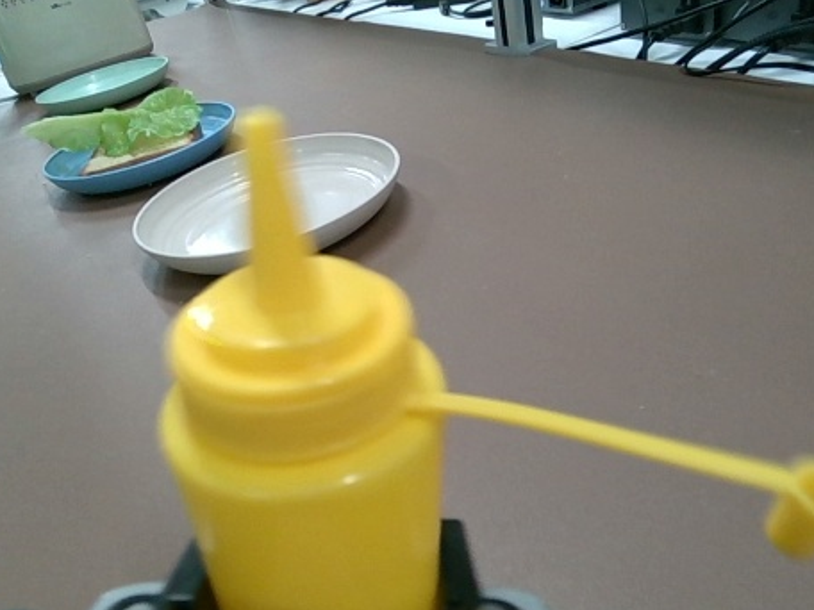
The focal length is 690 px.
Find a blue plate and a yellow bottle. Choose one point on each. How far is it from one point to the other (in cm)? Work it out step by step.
Blue plate: pixel (63, 168), depth ≈ 67.2 cm
Yellow bottle: pixel (309, 473), depth ≈ 9.2 cm
Offset across the image ≈ 34.1 cm
Depth offset = 67.2 - 9.2 = 58.0 cm
Distance = √(offset across the image² + depth offset²) = √(34.1² + 58.0²) = 67.3 cm
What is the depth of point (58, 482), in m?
0.318
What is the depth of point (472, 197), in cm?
48.0
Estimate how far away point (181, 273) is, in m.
0.473
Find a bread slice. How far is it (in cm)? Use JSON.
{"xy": [102, 161], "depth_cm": 66.7}
